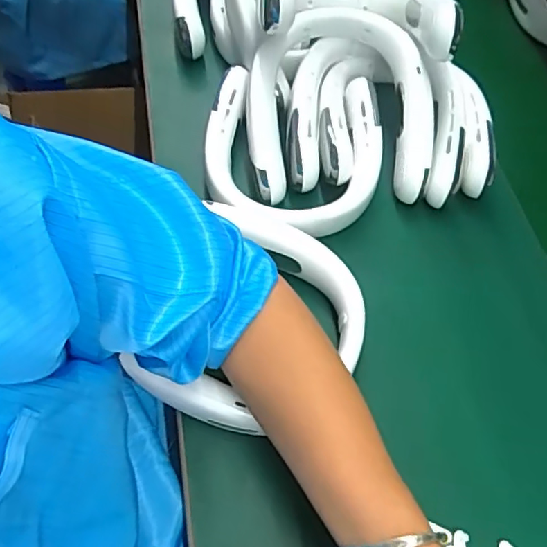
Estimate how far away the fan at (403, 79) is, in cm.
57.3
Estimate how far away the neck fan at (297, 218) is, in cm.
58.0
